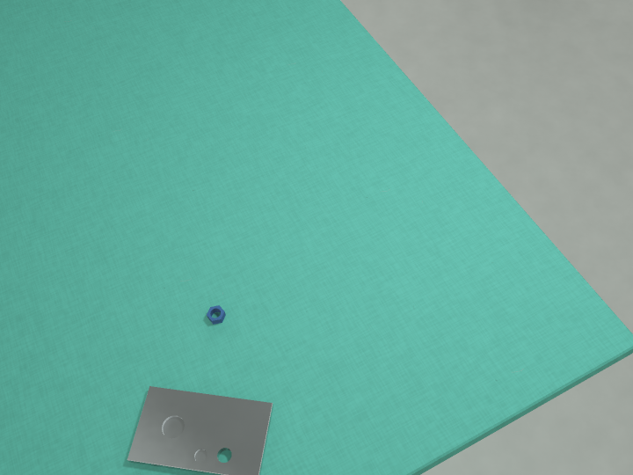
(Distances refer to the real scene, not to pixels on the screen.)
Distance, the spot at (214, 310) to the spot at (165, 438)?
about 13 cm
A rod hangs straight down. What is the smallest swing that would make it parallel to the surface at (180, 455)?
about 90 deg
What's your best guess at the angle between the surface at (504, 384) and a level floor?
about 0 deg
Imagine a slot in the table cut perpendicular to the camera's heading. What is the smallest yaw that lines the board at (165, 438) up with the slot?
about 9 deg
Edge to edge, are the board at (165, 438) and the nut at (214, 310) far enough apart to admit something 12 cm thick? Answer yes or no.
no
